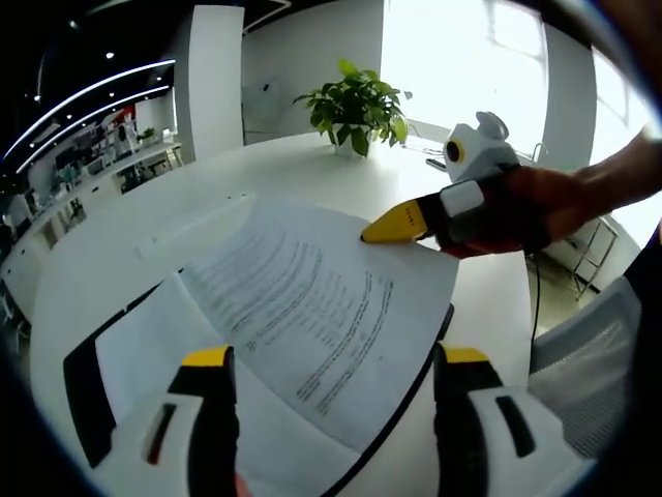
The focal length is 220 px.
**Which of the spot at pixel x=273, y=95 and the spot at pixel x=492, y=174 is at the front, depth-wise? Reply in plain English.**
The spot at pixel x=492, y=174 is nearer the lens.

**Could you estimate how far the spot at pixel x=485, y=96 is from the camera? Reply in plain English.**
Estimated at 52.4 inches.

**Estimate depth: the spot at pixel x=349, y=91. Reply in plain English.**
Somewhere near 23.1 inches.

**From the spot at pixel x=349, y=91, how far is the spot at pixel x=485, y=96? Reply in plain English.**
I'd say 73.4 inches.

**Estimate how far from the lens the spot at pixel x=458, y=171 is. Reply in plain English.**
7.3 inches or so.

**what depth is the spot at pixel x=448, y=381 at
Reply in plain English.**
It's 2.7 inches away.

